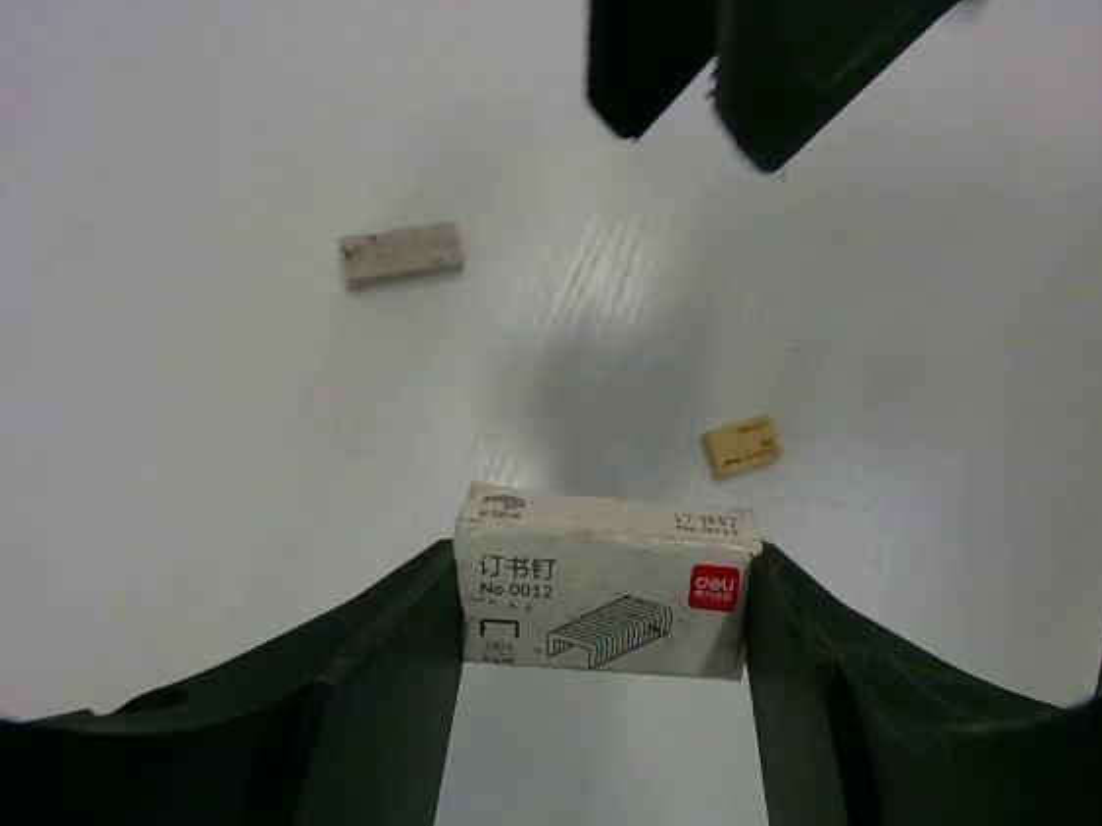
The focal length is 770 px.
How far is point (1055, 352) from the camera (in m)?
0.406
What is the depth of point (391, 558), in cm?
33.4
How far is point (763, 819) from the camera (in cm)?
34.1
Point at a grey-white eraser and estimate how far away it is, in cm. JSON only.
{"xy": [420, 250], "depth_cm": 34.9}
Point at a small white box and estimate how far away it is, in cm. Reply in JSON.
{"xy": [599, 583], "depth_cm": 13.5}
